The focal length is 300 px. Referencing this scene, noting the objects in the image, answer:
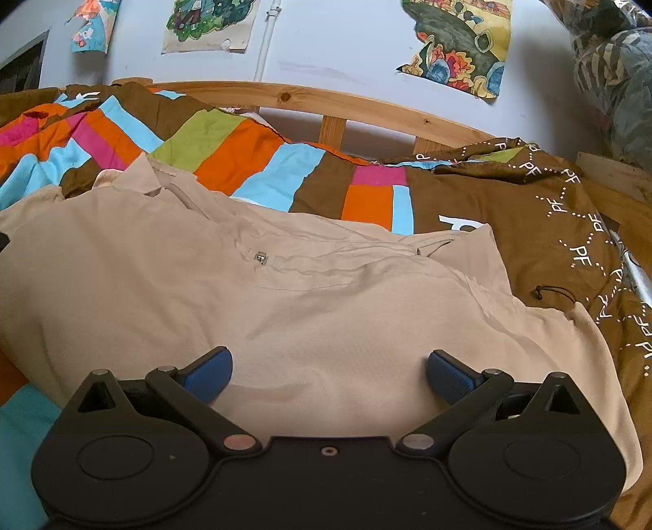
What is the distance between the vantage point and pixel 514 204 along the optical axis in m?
0.39

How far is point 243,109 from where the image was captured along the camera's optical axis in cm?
54.9

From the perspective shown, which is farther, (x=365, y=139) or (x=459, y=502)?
(x=365, y=139)

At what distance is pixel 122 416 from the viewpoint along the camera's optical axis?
0.180ft

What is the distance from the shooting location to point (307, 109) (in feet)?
1.78

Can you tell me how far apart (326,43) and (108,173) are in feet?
1.72

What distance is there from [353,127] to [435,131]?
0.17m

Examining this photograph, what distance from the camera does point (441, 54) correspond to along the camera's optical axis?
0.51 m

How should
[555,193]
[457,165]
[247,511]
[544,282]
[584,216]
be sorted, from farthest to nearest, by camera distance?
[457,165], [555,193], [584,216], [544,282], [247,511]

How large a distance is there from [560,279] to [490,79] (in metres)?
0.52

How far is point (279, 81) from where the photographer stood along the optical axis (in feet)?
1.90

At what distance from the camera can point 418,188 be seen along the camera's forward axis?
445 millimetres

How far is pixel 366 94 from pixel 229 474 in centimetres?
69.5

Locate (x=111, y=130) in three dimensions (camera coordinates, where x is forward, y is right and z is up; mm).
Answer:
(341, -342, 235)

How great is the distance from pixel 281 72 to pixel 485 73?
0.47m

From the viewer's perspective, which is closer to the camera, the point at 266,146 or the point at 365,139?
the point at 266,146

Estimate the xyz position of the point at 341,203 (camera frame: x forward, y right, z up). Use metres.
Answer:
(0.382, 0.013, 0.099)

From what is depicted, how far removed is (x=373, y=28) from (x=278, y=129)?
32.3cm

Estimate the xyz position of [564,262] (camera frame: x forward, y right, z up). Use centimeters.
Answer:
(30.1, 29.4, 2.3)

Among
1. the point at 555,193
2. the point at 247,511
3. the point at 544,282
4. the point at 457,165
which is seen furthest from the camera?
the point at 457,165

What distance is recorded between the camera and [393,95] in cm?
56.8

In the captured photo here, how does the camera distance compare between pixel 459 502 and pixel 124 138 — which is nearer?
pixel 459 502

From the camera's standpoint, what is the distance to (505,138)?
0.50 metres
